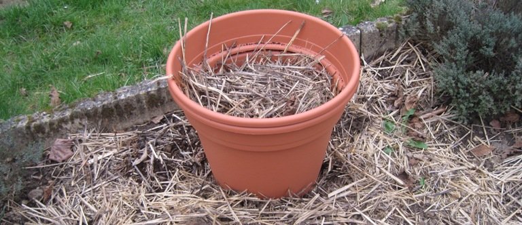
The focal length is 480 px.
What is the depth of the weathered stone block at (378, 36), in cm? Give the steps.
Opposite edges: (360, 44), (399, 34)
Real size ≈ 28.6 cm
Size in pixels = √((399 − 360)² + (44 − 34)²) = 40 px
Depth = focal length × real size ÷ size in pixels = 480 × 28.6 ÷ 40 = 343.2 cm
